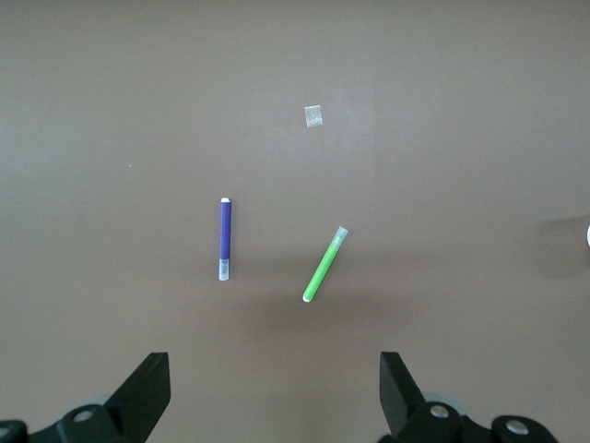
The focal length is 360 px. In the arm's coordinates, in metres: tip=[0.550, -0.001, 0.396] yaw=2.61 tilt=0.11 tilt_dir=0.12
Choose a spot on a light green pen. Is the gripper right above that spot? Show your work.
Light green pen: at (333, 249)
Going straight down, the gripper lands at: (314, 225)
Offset right in the picture ≈ 0.030 m
Offset up in the picture ≈ -0.037 m
Picture right, in the arm's axes = (cos(yaw), sin(yaw)) = (cos(2.61), sin(2.61)) = (-0.862, 0.507)
Picture up, in the arm's axes = (-sin(yaw), cos(yaw)) = (-0.507, -0.862)
Move = offset right · picture right + offset up · picture up = 0.030 · (-0.862, 0.507) + (-0.037) · (-0.507, -0.862) = (-0.007, 0.047) m
Goal = tip + move = (0.550, -0.001) + (-0.007, 0.047) = (0.543, 0.046) m
Distance to move = √((-0.007)² + 0.047²) = 0.048 m
Lined up (within 0.02 m)? 0.048 ≥ 0.02, so no
